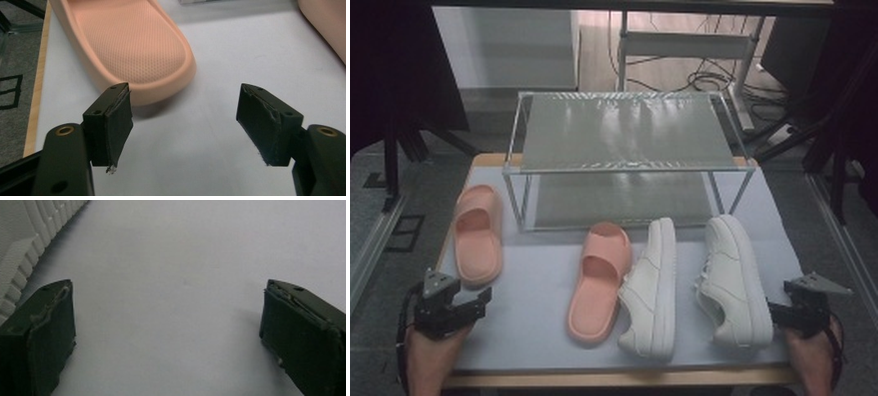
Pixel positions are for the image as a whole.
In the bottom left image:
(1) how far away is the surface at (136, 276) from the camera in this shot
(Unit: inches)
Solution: 4.7 in.
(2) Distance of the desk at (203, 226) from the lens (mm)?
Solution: 137 mm.
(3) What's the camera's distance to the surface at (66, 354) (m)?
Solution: 0.079 m.
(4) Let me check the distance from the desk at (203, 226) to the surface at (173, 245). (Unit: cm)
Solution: 2.0 cm.
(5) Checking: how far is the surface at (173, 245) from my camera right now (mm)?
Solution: 130 mm.
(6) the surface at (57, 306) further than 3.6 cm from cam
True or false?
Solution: True.
